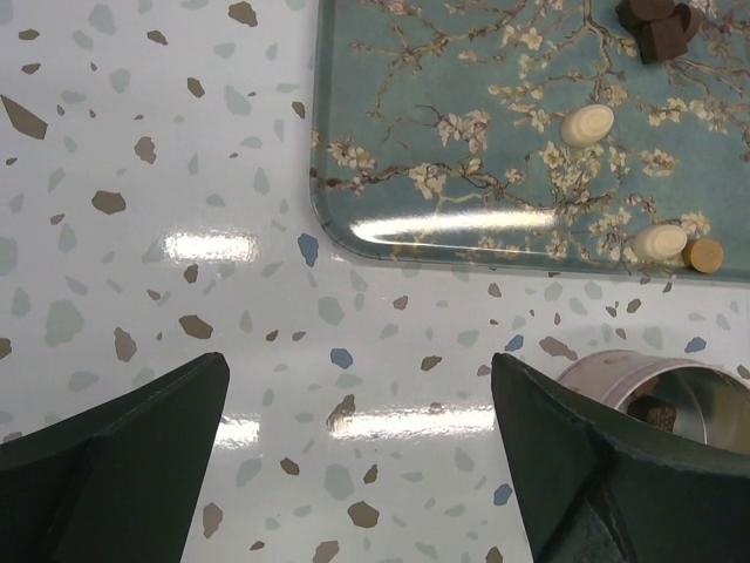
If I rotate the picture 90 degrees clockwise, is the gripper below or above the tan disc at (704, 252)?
above
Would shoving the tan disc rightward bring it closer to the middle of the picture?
no
